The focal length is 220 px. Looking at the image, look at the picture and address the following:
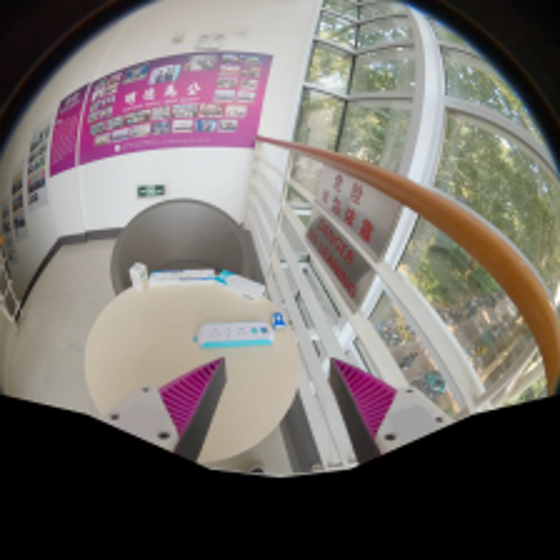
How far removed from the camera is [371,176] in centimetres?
41.0

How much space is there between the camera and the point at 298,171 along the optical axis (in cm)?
235.8

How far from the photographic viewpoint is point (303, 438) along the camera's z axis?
2.957 feet

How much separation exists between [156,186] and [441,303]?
2.840 meters

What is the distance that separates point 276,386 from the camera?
459 mm

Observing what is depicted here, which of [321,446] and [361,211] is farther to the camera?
[321,446]

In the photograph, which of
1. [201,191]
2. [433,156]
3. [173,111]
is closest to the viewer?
[433,156]

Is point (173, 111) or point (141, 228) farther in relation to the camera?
point (173, 111)

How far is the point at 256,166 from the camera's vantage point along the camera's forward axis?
6.436 ft

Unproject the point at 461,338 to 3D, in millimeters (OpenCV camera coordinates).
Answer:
(1210, 398, 1029)

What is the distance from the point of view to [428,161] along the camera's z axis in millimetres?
1051

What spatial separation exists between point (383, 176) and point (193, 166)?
2144 millimetres

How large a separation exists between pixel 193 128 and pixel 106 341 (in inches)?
83.10

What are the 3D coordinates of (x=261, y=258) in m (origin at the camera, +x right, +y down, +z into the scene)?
(-0.145, -0.156, 1.663)

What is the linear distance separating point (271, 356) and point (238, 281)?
275 millimetres

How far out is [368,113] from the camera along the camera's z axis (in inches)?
63.46

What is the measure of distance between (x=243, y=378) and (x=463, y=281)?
139.1 cm

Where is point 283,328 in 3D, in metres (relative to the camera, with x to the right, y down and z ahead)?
(0.010, 0.138, 0.600)

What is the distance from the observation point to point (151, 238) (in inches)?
43.44

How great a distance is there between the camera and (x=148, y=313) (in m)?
0.543

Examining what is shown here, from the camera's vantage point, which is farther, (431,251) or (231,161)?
(231,161)

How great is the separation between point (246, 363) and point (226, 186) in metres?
2.121

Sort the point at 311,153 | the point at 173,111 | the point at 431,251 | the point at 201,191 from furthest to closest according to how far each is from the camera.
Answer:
the point at 201,191 → the point at 173,111 → the point at 431,251 → the point at 311,153
